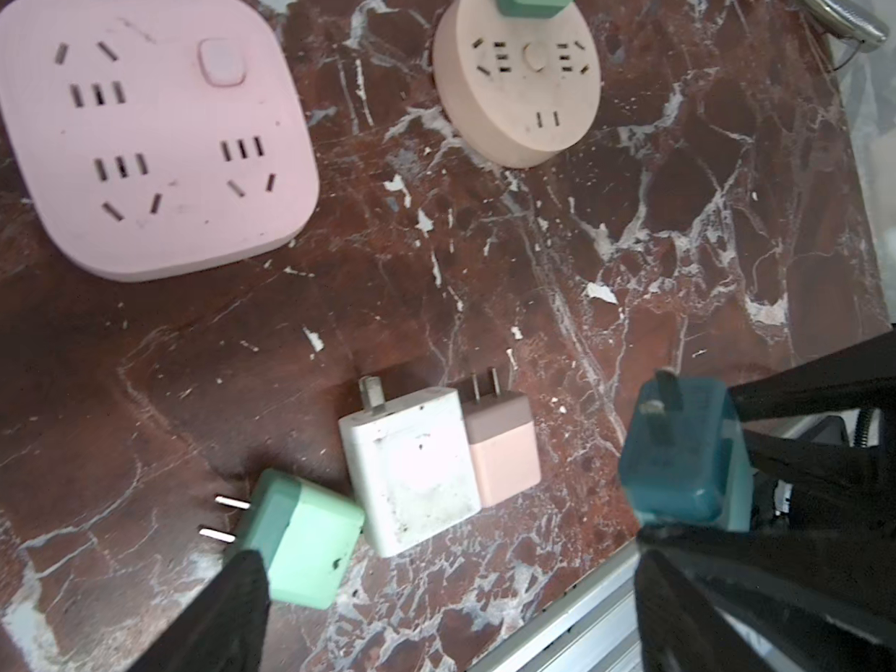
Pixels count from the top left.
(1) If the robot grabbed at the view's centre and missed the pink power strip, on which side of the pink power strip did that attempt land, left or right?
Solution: right
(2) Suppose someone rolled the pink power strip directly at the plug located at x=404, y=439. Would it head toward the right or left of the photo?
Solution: right
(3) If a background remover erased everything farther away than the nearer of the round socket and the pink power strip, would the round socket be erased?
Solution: yes
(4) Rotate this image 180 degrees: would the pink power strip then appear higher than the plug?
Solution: no
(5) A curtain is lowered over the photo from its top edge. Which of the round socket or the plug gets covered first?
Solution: the round socket
